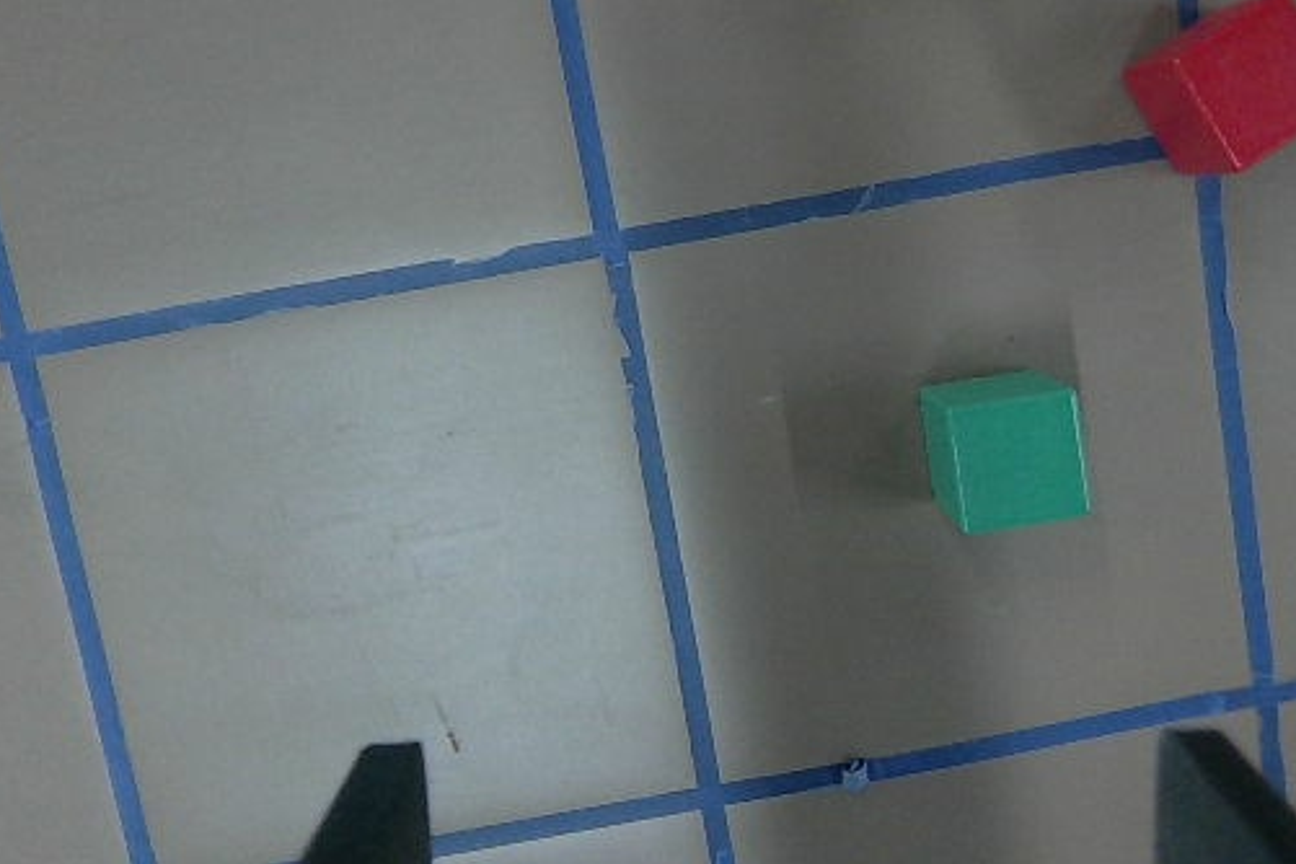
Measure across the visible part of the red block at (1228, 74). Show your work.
Actual size ≈ 5.3 cm
Edges: (1200, 25), (1273, 150)
Apparent size = √((1273 - 1200)² + (150 - 25)²) = 145 px
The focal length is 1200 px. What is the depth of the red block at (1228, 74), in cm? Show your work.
Distance = focal length × actual size / apparent size = 1200 × 5.3 / 145 = 43.9 cm
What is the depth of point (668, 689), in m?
0.503
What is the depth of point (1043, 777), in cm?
51.3
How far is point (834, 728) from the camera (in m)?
0.507
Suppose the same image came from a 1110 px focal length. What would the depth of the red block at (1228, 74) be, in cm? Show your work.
Distance = focal length × actual size / apparent size = 1110 × 5.3 / 145 = 40.6 cm
